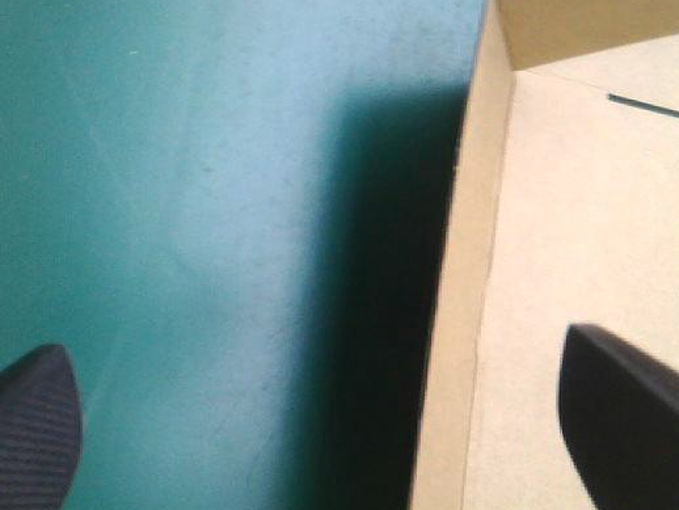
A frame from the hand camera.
**Question:** Give me the depth of the teal-green cover at (157, 193). In centimeters, please. Digits only.
**Answer:** 26.5

**Question:** For this image, determine the depth of the spot at (349, 25). In centimeters, please. Digits only.
**Answer:** 30.0

**Question:** Tell me which of the spot at (55, 313) and the spot at (542, 458) is more distant from the lens.
**Answer:** spot at (542, 458)

**Question:** Need the farther of the spot at (155, 25) and the spot at (666, 428) from the camera.
**Answer:** spot at (155, 25)

